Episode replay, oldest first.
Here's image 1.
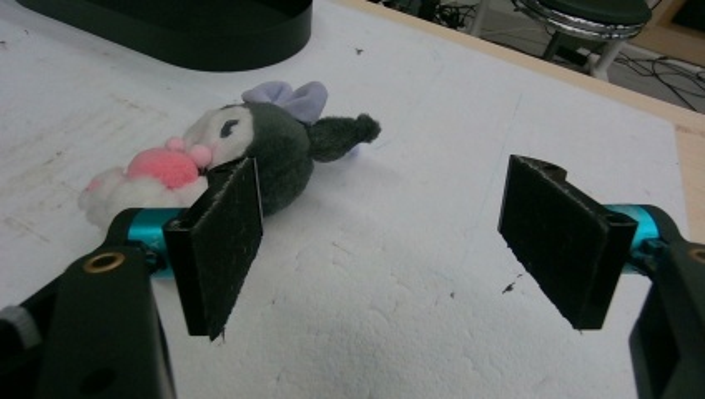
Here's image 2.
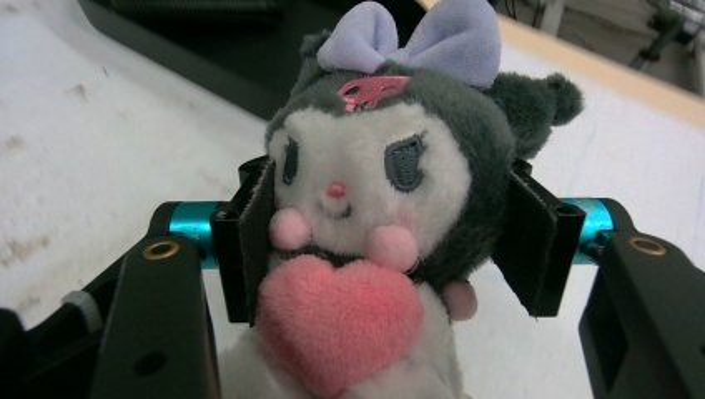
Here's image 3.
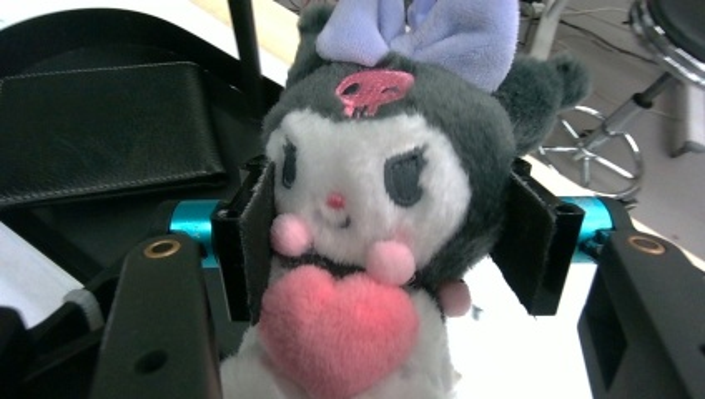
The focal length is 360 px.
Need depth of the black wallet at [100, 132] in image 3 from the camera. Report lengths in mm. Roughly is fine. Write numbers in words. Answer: Two hundred two millimetres.
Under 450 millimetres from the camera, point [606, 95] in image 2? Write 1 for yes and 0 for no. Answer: 1
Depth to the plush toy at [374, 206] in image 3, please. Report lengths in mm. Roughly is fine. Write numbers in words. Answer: Eighty-seven millimetres.
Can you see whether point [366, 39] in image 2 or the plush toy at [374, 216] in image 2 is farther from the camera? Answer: Point [366, 39] in image 2.
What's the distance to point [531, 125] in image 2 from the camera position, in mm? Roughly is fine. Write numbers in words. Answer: One hundred eight millimetres.
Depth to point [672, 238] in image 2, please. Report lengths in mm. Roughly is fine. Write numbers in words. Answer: Two hundred five millimetres.
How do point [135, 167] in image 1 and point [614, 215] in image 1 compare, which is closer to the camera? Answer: Point [614, 215] in image 1.
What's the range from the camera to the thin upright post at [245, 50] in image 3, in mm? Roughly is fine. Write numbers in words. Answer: Two hundred millimetres.
